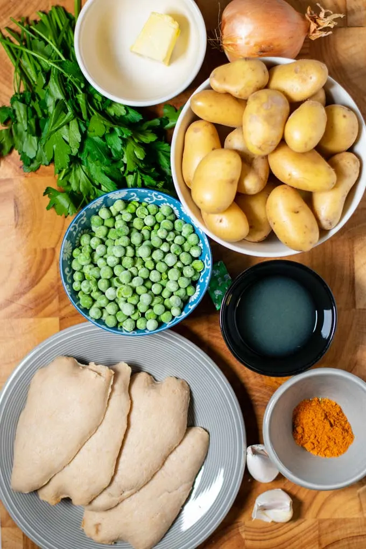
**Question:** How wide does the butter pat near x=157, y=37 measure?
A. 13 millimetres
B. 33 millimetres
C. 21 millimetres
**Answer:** B

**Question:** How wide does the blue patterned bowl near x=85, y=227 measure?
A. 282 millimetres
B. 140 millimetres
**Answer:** B

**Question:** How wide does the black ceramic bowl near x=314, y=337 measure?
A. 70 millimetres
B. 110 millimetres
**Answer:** B

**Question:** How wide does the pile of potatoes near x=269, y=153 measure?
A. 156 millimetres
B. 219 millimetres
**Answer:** A

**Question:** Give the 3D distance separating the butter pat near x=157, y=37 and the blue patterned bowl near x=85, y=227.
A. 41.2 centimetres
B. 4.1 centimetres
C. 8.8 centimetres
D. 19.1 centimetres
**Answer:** D

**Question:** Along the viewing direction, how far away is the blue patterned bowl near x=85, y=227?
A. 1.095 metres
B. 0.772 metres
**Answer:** B

